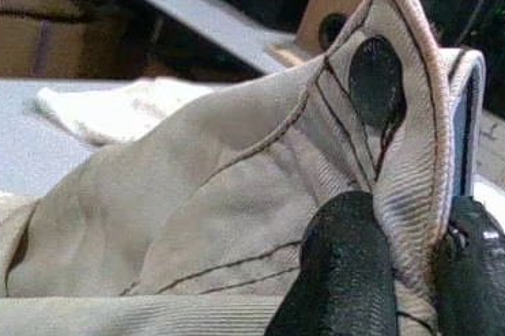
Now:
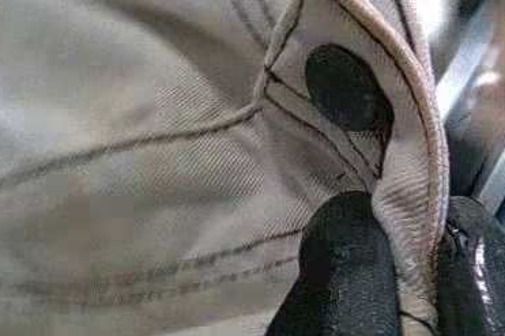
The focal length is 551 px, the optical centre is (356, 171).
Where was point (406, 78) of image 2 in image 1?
moved
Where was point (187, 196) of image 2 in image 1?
moved
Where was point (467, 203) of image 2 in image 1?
on the gripper
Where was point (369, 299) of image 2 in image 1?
on the gripper
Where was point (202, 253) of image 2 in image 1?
moved
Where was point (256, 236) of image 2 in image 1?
moved
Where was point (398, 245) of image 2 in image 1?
moved
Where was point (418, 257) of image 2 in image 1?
moved
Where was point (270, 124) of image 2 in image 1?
moved
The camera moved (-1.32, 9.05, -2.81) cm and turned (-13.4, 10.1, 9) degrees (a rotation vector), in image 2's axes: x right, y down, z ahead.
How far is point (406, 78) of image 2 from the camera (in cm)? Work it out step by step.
Same point in image 1: it moved, so can't triangulate
Depth ≈ 7.4 cm
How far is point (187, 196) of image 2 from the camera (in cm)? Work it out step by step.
Same point in image 1: it moved, so can't triangulate
Depth ≈ 11.0 cm
